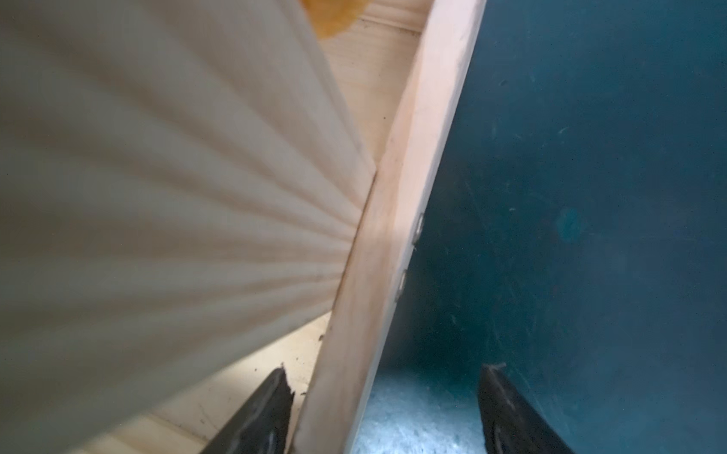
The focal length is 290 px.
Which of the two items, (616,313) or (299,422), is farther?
(616,313)

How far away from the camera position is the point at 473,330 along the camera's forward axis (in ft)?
0.429

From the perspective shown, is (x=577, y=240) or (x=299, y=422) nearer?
(x=299, y=422)

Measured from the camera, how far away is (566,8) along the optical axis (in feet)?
0.462

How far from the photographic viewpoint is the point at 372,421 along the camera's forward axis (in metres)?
0.134

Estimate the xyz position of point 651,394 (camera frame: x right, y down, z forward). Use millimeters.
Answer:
(121, 66, 116)

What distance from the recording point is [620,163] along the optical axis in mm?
128

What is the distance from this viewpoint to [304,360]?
0.457 feet

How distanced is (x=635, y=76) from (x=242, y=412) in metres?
0.206

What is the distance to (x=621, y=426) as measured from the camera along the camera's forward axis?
0.382 ft

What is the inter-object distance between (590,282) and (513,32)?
0.122 metres

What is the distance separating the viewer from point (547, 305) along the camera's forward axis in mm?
127

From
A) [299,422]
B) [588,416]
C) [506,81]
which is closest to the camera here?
[299,422]

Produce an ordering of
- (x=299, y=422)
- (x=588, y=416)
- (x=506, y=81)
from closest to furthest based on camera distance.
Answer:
(x=299, y=422)
(x=588, y=416)
(x=506, y=81)

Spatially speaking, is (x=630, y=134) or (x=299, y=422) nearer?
(x=299, y=422)

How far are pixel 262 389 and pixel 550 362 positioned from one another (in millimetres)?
118

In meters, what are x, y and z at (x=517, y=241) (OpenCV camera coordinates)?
(0.073, 0.006, 0.132)

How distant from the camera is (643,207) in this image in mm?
124

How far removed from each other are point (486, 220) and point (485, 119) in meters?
0.048

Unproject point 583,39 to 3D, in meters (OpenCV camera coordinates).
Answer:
(0.111, -0.089, 0.138)

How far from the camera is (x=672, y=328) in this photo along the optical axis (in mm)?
117

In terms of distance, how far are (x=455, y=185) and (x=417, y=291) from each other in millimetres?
52
